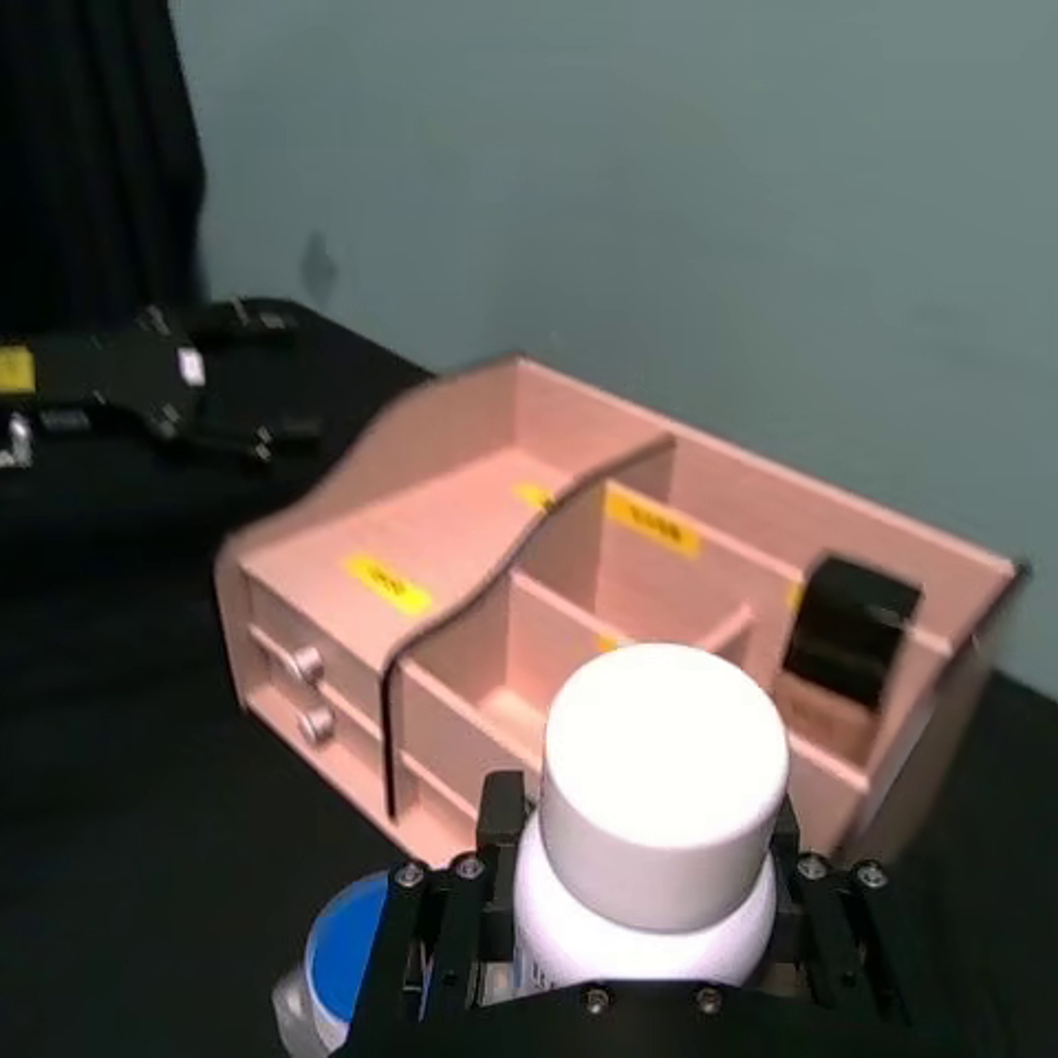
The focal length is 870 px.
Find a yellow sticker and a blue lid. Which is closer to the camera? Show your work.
Yellow sticker: at (395, 589), depth ≈ 37.4 cm
Blue lid: at (342, 935), depth ≈ 26.7 cm
Comparison: 26.7 < 37.4
Answer: blue lid
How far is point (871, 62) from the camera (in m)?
0.450
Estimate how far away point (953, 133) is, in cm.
43.4
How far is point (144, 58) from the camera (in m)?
0.900
